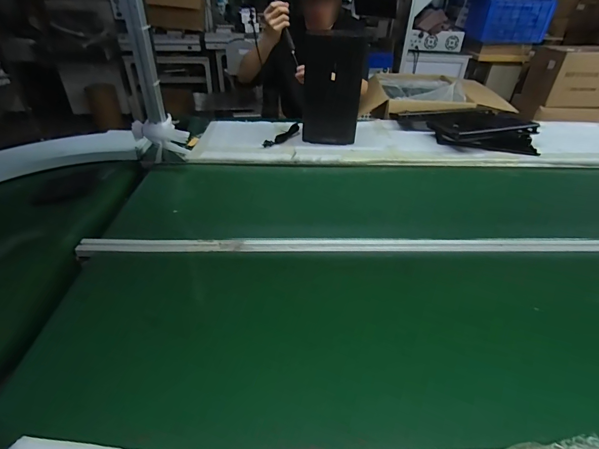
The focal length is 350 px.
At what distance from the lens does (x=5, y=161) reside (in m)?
1.079

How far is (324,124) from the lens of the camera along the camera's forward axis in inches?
48.27

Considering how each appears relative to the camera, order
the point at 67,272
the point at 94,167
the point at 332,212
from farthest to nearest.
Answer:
the point at 94,167 > the point at 332,212 > the point at 67,272

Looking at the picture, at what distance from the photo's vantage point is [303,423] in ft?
2.452

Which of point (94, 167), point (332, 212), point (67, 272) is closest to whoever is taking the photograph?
point (67, 272)

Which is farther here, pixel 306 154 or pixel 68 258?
pixel 306 154

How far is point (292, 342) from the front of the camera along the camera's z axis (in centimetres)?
79.1

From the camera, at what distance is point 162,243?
0.787 metres

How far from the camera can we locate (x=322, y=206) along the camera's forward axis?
39.69 inches

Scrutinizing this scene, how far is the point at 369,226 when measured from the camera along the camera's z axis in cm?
93.8

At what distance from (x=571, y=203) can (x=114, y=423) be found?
1326mm

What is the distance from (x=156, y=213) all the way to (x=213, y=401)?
61.8 cm

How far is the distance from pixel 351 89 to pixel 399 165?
0.298m

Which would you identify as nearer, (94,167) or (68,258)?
(68,258)

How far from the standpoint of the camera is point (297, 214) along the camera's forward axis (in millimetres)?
1026

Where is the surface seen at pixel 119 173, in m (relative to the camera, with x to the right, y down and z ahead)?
(-0.563, -0.159, 1.080)

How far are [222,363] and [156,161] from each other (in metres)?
0.676

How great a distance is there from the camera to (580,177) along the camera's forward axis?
115.2cm

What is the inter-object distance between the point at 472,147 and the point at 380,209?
0.603m

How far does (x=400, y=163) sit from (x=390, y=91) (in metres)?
0.919

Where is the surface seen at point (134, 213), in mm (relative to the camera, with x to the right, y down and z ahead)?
(-467, -31, 978)

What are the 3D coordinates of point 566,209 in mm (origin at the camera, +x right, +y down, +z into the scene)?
(814, -46, 1052)

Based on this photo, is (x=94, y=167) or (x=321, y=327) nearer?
(x=321, y=327)
